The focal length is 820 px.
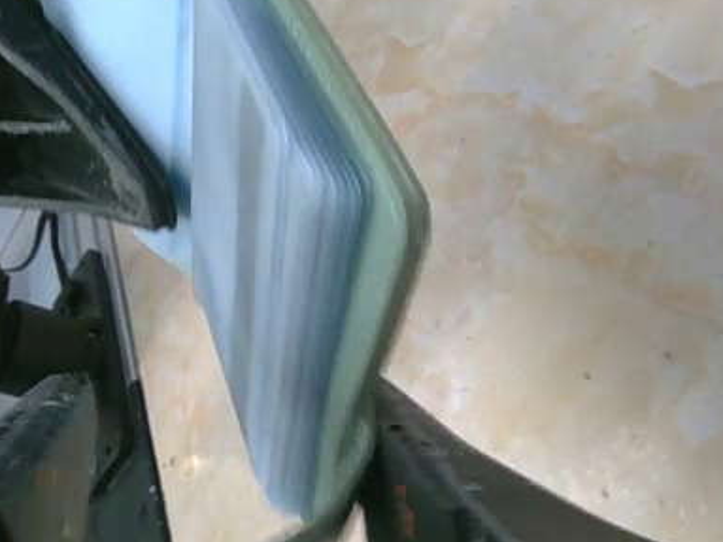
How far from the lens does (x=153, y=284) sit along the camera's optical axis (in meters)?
0.519

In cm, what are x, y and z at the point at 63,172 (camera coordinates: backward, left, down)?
(-21.4, 8.1, -2.7)

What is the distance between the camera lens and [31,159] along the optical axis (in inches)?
8.61

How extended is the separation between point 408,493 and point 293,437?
36 millimetres

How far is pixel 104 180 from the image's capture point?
0.202 m

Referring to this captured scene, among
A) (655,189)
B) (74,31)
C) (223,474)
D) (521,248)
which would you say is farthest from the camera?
(223,474)

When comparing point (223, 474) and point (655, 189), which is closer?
point (655, 189)

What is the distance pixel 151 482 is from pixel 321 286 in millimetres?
367

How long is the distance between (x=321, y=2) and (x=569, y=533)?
1.399 ft

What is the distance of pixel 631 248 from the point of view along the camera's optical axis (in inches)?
10.49

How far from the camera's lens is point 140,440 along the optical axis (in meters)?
0.463

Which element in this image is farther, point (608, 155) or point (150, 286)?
point (150, 286)

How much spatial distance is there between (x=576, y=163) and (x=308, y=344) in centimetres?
20.0

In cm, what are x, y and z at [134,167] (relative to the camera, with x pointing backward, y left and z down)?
(-19.1, 5.5, -2.5)

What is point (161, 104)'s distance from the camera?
0.182 metres

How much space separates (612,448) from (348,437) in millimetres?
158

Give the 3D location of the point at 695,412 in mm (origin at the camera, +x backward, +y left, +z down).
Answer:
(-235, -89, 38)

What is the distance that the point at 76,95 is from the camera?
192mm

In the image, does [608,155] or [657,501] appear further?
[608,155]

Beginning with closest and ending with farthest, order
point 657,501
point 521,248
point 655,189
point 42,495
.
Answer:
point 42,495 < point 657,501 < point 655,189 < point 521,248

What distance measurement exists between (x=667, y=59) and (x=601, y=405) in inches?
4.46

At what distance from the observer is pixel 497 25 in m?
0.346

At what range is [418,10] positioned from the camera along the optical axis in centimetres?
39.2
